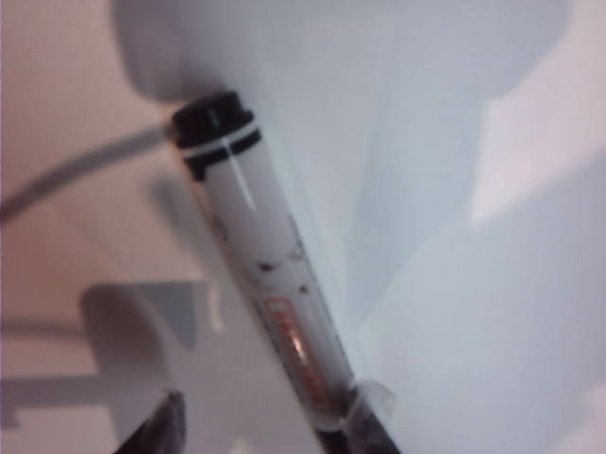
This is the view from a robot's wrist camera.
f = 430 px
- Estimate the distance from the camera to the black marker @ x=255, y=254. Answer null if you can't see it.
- 3.7 in
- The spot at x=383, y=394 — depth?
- 5.0 in
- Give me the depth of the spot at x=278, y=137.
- 3.6 in
